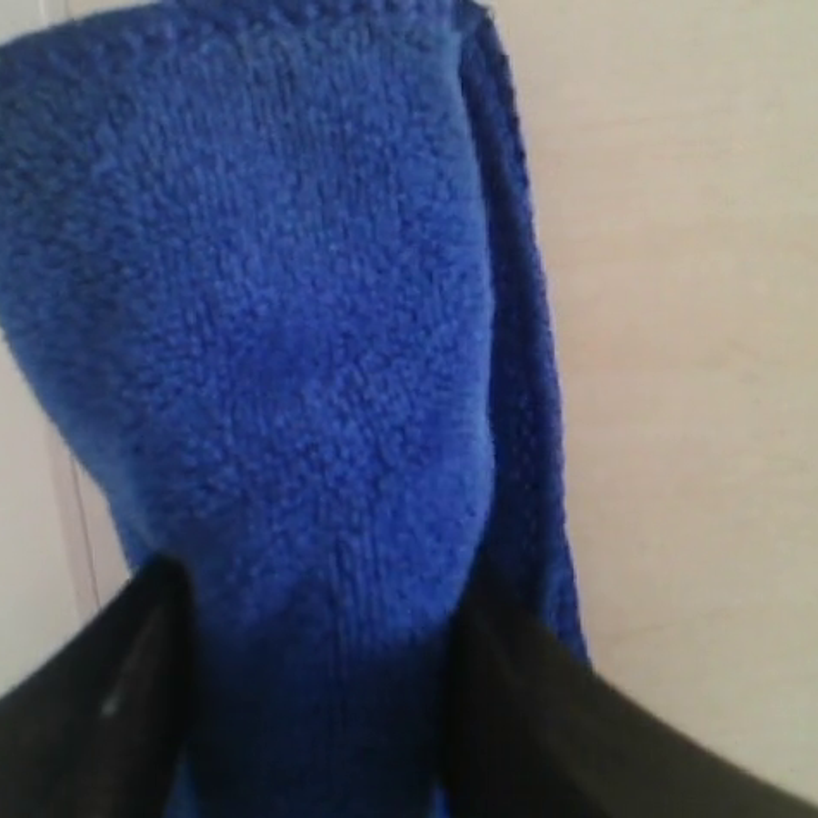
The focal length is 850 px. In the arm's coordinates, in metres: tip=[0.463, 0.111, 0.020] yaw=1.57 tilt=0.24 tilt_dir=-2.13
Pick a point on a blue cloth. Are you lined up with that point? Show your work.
Blue cloth: pixel (243, 219)
Going straight down, the gripper lands at: (315, 603)
Offset right in the image ~ -0.006 m
Offset up in the image ~ 0.054 m
Image right, in the arm's axes = (cos(yaw), sin(yaw)) = (cos(1.57), sin(1.57)) = (0.001, 1.000)
Image up, in the arm's axes = (-sin(yaw), cos(yaw)) = (-1.000, 0.001)
Move = offset right * image right + offset up * image up = -0.006 * (0.001, 1.000) + 0.054 * (-1.000, 0.001) = (-0.054, -0.006) m
Goal = tip + move = (0.463, 0.111) + (-0.054, -0.006) = (0.409, 0.105) m
Length of the move = sqrt((-0.054)**2 + (-0.006)**2) = 0.054 m
Lined up (within 0.02 m)? 0.054 >= 0.02, so no
